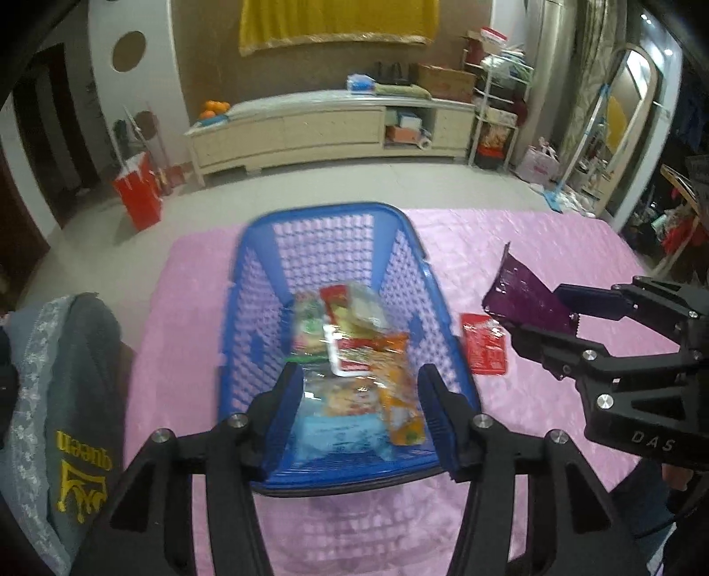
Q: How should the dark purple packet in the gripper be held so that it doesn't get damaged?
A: Grip it gently, without crushing it.
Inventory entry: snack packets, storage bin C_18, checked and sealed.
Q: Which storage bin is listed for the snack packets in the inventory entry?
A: The snack packets are listed in storage bin C_18.
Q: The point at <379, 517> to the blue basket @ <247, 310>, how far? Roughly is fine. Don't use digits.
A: twenty-four centimetres
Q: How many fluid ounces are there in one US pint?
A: There are 16 US fluid ounces in one US pint.
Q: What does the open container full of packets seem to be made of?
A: Molded plastic
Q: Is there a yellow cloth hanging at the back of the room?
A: Yes, a yellow cloth hangs on the far wall.
